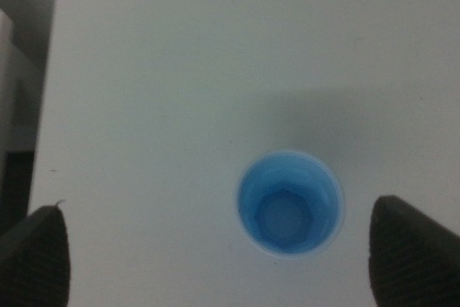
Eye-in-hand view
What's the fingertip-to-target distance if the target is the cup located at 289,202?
roughly 28.6 centimetres

